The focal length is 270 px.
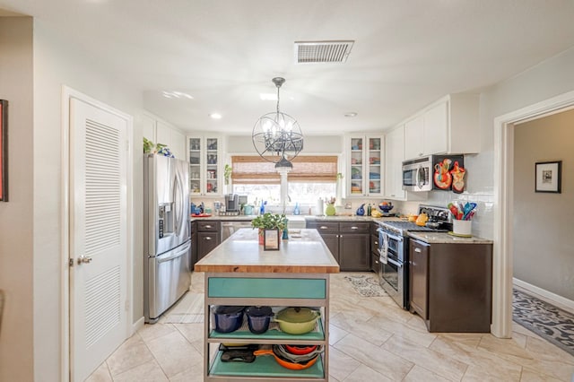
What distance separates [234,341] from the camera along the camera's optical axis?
1868 mm

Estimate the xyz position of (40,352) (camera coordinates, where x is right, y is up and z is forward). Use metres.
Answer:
(-1.55, -1.02, 1.71)

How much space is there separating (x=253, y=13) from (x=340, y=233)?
12.0 ft

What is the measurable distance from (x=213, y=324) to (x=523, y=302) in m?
3.80

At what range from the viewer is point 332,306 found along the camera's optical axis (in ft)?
10.8

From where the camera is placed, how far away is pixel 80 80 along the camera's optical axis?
2.02 meters

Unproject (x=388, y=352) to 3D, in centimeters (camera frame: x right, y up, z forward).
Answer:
(90, -143, 238)

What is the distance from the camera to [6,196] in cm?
165

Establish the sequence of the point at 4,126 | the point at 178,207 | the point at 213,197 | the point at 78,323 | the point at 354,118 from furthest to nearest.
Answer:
the point at 213,197 > the point at 354,118 > the point at 178,207 > the point at 78,323 > the point at 4,126

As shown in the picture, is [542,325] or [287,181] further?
[287,181]

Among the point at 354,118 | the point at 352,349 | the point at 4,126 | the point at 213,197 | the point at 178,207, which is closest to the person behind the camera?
the point at 4,126

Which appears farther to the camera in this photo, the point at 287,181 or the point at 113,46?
the point at 287,181

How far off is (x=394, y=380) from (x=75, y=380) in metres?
2.33

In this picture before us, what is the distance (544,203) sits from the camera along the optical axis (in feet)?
11.8

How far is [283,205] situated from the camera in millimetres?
5395

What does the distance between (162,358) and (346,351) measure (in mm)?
1591

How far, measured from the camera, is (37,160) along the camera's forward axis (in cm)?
168

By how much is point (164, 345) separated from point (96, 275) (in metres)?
0.90

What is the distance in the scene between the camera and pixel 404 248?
3.18 m

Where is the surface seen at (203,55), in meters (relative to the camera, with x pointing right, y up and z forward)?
(-0.65, 1.06, 2.10)

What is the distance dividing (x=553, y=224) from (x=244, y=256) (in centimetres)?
402

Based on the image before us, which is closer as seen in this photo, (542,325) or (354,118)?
(542,325)

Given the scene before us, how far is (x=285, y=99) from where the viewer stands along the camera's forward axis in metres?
3.14
